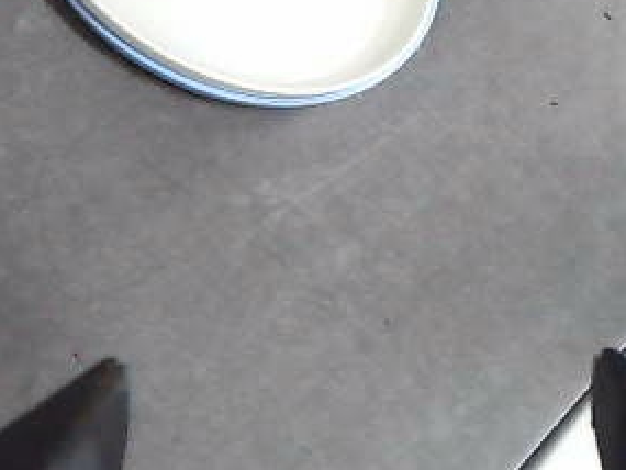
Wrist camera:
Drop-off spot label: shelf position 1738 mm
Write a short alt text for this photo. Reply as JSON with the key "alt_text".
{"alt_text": "A white dish with a blue edge on a grey surface, seen between two dark gripper tips"}

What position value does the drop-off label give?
The drop-off label gives a shelf position of 1738 mm.

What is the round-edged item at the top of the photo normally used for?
Holding or serving food

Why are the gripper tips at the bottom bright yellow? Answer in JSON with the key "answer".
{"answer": "The gripper tips aren't bright yellow; they are dark, close to black."}

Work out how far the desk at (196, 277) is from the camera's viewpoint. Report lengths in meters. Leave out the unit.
0.40

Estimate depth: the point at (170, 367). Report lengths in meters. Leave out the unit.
0.38

